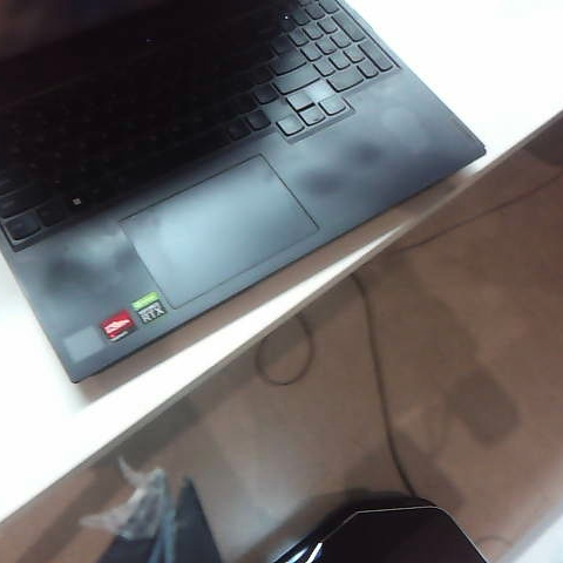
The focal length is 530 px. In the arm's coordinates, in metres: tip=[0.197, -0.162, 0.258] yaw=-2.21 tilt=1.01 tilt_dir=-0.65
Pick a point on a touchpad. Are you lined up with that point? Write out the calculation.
Touchpad: pixel (218, 229)
Going straight down, the gripper lands at: (190, 552)
Gap right in the picture ≈ 0.010 m
Gap up in the picture ≈ 0.202 m
Picture right, in the arm's axes = (cos(yaw), sin(yaw)) = (cos(-2.21), sin(-2.21)) = (-0.597, -0.803)
Picture up, in the arm's axes = (-sin(yaw), cos(yaw)) = (0.803, -0.597)
Move = gap right * picture right + gap up * picture up = 0.010 * (-0.597, -0.803) + 0.202 * (0.803, -0.597) = (0.156, -0.129) m
Target = tip + move = (0.197, -0.162) + (0.156, -0.129) = (0.353, -0.291) m
Distance to move = sqrt(0.156^2 + (-0.129)^2) = 0.202 m
Lined up (within 0.02 m)? 0.202 >= 0.02, so no
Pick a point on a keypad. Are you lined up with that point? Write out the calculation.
Keypad: pixel (324, 59)
Going straight down, the gripper lands at: (190, 552)
Gap right in the picture ≈ 0.094 m
Gap up in the picture ≈ 0.371 m
Picture right, in the arm's axes = (cos(yaw), sin(yaw)) = (cos(-2.21), sin(-2.21)) = (-0.597, -0.803)
Picture up, in the arm's axes = (-sin(yaw), cos(yaw)) = (0.803, -0.597)
Move = gap right * picture right + gap up * picture up = 0.094 * (-0.597, -0.803) + 0.371 * (0.803, -0.597) = (0.242, -0.297) m
Target = tip + move = (0.197, -0.162) + (0.242, -0.297) = (0.439, -0.459) m
Distance to move = sqrt(0.242^2 + (-0.297)^2) = 0.383 m
Lined up (within 0.02 m)? 0.383 >= 0.02, so no
